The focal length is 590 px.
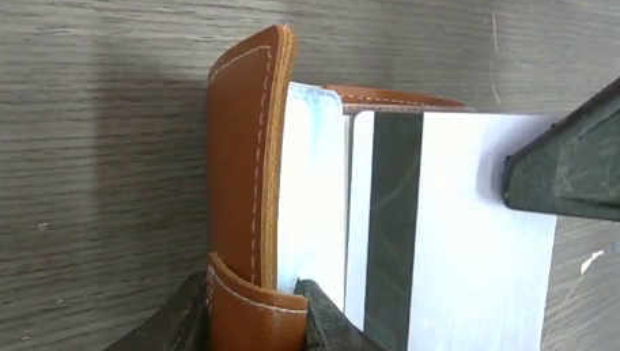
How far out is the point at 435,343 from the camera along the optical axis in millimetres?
160

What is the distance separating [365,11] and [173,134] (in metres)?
0.088

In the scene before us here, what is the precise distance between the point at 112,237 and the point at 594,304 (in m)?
0.289

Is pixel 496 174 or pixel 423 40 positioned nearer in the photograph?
pixel 496 174

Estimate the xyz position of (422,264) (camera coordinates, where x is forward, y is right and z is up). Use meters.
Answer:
(0.157, 0.029, -0.024)

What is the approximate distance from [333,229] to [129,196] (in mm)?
55

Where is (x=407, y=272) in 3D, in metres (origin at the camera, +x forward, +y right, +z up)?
(0.157, 0.026, -0.026)

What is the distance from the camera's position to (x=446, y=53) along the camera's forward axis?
0.791 feet

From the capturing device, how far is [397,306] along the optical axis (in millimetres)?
159

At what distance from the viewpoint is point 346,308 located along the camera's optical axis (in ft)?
0.530

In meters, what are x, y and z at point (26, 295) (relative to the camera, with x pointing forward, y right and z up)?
(0.132, -0.067, -0.028)

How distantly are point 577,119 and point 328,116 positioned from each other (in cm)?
6.0

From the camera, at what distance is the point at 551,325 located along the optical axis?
0.304 meters

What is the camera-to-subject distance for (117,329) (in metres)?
0.147

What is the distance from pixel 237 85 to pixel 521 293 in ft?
0.315

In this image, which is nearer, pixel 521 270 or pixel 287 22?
pixel 521 270

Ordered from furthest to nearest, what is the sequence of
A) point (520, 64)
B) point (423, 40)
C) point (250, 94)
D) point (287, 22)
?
1. point (520, 64)
2. point (423, 40)
3. point (287, 22)
4. point (250, 94)

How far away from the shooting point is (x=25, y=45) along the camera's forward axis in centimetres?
13.3

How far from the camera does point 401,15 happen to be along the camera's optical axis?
0.223m

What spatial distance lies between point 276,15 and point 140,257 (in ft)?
0.276

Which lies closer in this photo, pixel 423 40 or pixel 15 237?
pixel 15 237

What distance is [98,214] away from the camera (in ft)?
0.473

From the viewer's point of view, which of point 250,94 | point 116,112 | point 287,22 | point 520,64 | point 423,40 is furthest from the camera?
point 520,64
